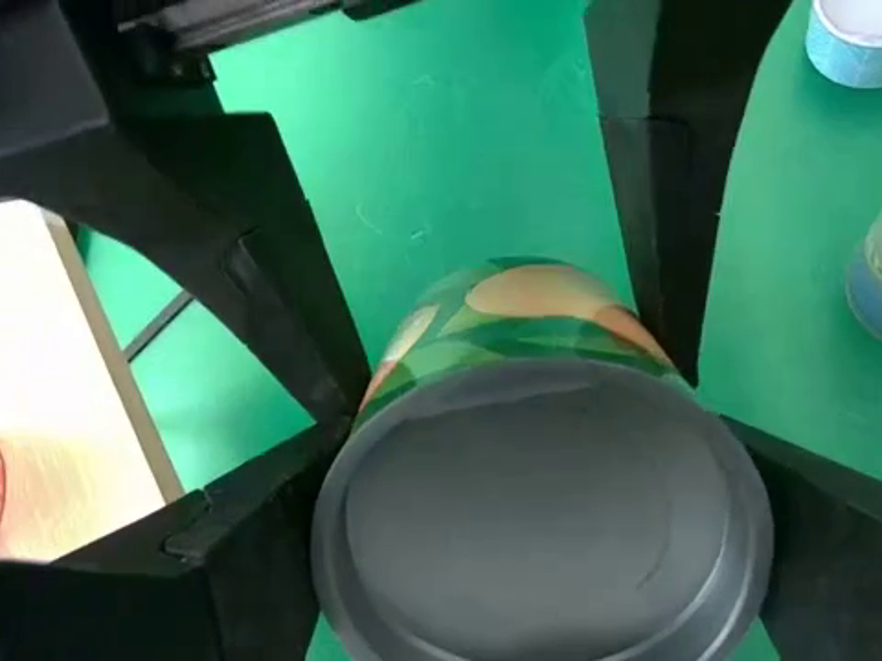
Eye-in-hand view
> whats the distance gripper tips -> the can at <546, 522>
[1] 0.035 m
[2] 0.024 m
[2] 0.024 m
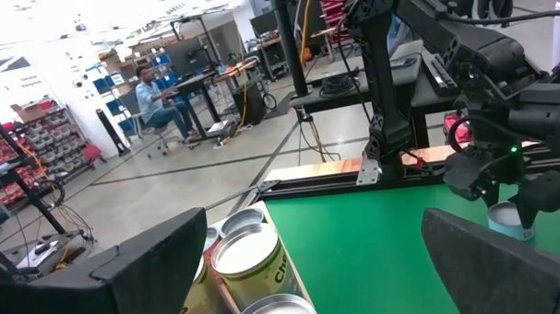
> whats the distance gripper tips -> the can at <250, 258>
[1] 0.175 m
[2] 0.087 m
[1] 0.175 m
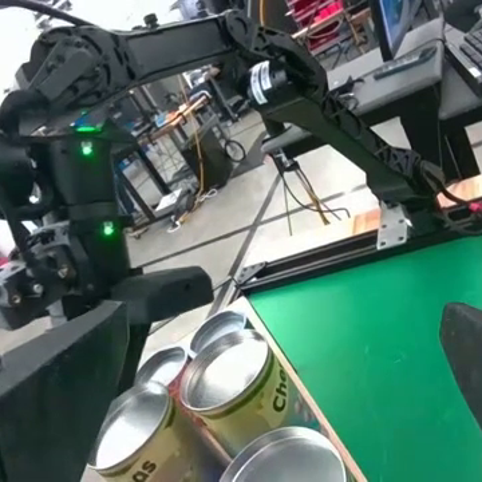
> whats the distance gripper tips -> the silver-topped can at <292, 454>
[1] 0.194 m
[2] 0.127 m
[3] 0.296 m
[2] 0.127 m
